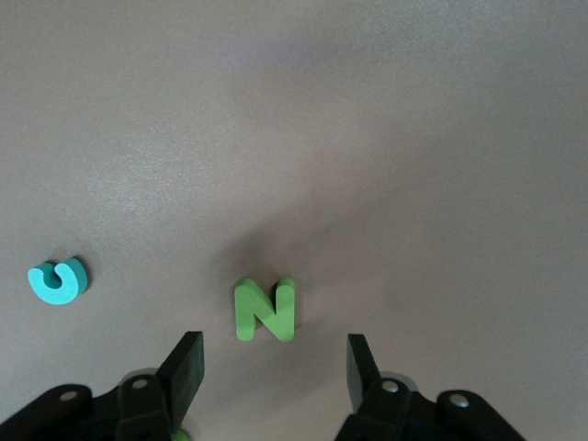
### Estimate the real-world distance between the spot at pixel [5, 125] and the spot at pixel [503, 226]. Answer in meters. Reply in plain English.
The 3D distance between the spot at pixel [5, 125] and the spot at pixel [503, 226] comes to 0.240 m.

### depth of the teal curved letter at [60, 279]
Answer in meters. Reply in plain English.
The camera's distance to the teal curved letter at [60, 279] comes out to 0.182 m.

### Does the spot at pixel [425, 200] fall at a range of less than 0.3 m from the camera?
Yes

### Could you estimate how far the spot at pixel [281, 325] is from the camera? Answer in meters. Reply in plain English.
The camera's distance to the spot at pixel [281, 325] comes out to 0.183 m.

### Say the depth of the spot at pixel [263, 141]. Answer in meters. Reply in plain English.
The estimated depth of the spot at pixel [263, 141] from the camera is 0.164 m.

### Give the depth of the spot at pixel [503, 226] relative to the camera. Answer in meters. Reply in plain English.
The spot at pixel [503, 226] appears at a camera distance of 0.176 m.

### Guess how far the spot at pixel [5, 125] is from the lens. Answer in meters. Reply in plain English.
The spot at pixel [5, 125] has a depth from the camera of 0.162 m.

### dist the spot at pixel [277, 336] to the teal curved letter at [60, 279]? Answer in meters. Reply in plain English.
The estimated distance from the teal curved letter at [60, 279] to the spot at pixel [277, 336] is 0.116 m.

